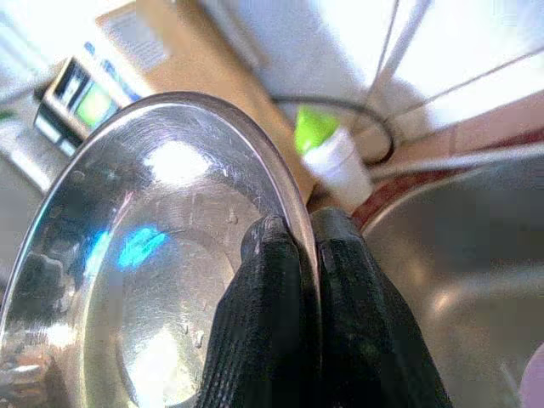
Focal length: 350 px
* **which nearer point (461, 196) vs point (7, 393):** Point (7, 393)
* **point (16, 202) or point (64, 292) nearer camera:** Point (64, 292)
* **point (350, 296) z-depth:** 63 millimeters
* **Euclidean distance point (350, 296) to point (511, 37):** 346 millimeters
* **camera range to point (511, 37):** 298 millimeters
